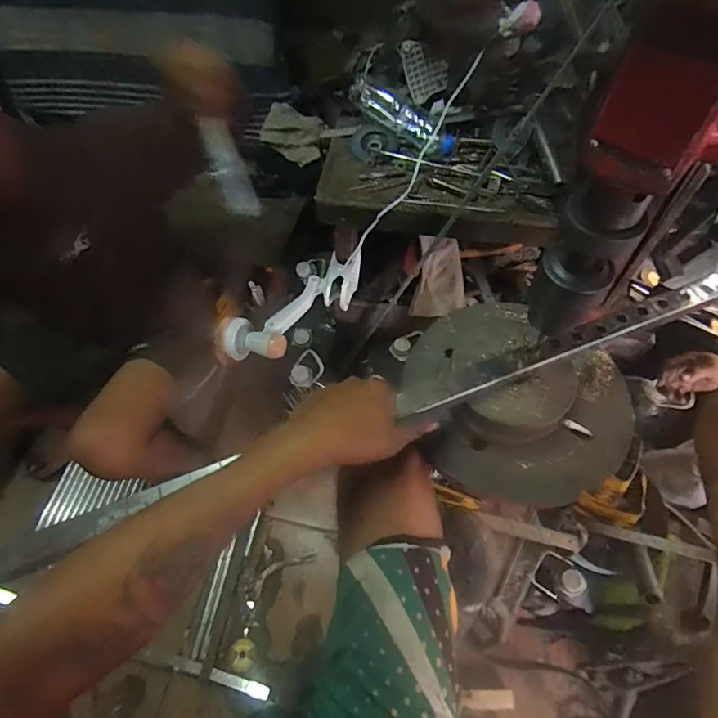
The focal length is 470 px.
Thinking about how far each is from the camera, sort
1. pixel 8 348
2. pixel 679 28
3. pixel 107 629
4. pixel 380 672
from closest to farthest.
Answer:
pixel 679 28 → pixel 107 629 → pixel 380 672 → pixel 8 348

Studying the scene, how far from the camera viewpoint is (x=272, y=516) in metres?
1.33

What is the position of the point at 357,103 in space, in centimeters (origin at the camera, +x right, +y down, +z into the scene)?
(-0.3, -53.5, 97.8)

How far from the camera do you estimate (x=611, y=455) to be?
480 mm

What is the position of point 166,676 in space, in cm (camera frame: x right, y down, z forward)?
(-46.1, 76.1, 111.8)

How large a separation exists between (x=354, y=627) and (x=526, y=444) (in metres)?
0.25

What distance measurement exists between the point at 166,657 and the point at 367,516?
3.302ft

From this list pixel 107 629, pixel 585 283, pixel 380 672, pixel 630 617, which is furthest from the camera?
pixel 630 617

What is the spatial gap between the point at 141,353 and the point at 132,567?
3.100 ft

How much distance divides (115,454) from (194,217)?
1.835 feet

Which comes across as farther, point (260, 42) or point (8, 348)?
point (260, 42)

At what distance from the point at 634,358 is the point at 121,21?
5.315 feet

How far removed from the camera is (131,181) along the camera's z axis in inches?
36.84

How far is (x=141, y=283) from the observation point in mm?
1090

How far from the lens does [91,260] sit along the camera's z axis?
967 mm

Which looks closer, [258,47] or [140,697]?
[140,697]

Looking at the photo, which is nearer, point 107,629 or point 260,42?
point 107,629

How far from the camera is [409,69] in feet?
3.15

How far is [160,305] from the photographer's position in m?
1.17

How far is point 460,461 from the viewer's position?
0.49 m

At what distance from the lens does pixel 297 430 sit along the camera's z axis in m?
0.37

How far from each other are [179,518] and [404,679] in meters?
0.24

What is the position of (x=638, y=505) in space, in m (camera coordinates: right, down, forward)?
(0.532, 0.280, 0.889)
